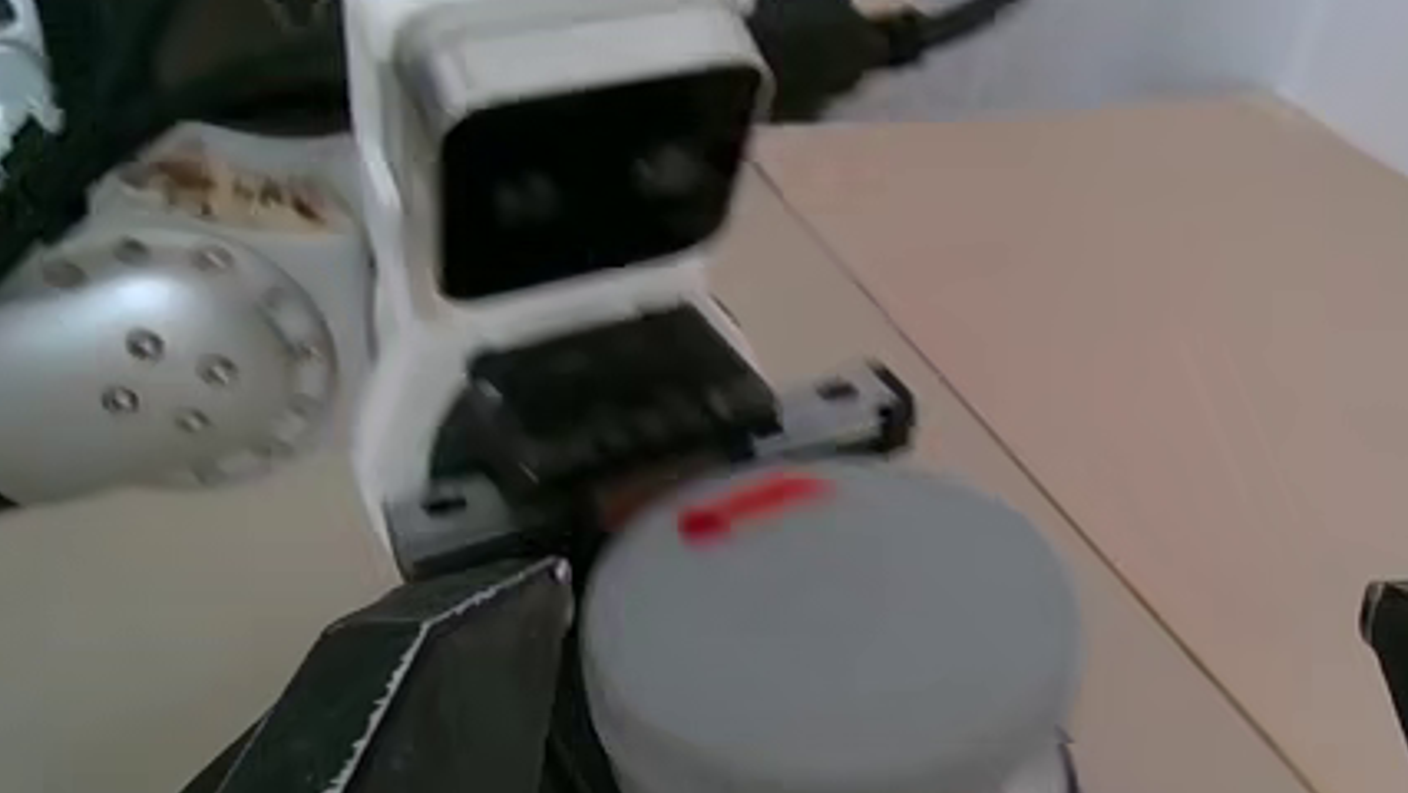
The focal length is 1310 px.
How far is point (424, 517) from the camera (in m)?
0.17
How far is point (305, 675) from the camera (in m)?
0.07
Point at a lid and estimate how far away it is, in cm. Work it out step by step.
Position in the image: (827, 645)
Edges: (587, 668), (1075, 629)
Apparent span = sqrt((1075 - 587)^2 + (668 - 629)^2) = 490 px
Actual span: about 4.7 cm
Depth = focal length * actual span / apparent span = 1310 * 4.7 / 490 = 12.6 cm
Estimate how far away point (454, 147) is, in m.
0.15
